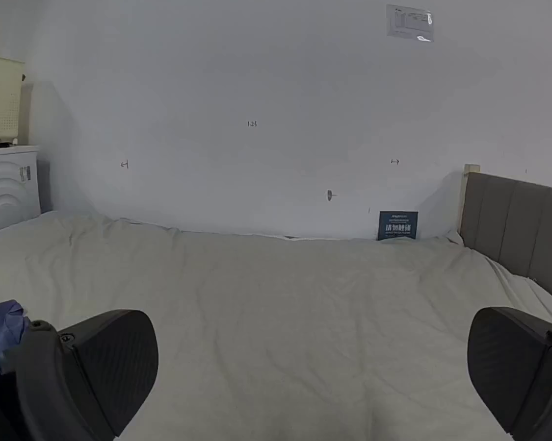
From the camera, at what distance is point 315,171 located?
3.695 feet

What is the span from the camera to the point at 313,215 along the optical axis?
1173mm

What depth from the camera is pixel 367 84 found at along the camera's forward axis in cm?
100.6

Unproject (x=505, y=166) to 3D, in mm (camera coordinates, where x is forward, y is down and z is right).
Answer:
(1001, -219, 1084)

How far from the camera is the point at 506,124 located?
0.947 meters

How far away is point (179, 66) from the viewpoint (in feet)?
3.553

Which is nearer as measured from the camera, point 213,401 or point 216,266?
point 213,401

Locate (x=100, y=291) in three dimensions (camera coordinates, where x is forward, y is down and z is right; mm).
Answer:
(616, 193, -444)

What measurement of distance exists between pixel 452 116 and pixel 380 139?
0.359 metres

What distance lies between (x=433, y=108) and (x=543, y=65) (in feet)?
2.576

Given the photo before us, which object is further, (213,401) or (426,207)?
(426,207)

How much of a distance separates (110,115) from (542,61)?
2280mm

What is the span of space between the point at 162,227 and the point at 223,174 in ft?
1.160

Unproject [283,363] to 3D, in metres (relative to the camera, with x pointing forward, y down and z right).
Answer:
(0.461, 0.256, 0.007)

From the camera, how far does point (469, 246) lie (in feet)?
2.980

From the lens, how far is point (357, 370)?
433mm

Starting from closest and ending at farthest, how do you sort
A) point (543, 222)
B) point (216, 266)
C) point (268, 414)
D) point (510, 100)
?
point (268, 414)
point (543, 222)
point (216, 266)
point (510, 100)

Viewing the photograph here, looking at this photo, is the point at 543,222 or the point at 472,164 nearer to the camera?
the point at 543,222

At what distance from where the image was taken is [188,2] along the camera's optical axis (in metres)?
0.994

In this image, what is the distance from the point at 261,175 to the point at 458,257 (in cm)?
83.0

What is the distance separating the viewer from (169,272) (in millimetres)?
776

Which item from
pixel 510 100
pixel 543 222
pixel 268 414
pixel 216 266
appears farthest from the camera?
pixel 510 100

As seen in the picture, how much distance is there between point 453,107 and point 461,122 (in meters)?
0.082
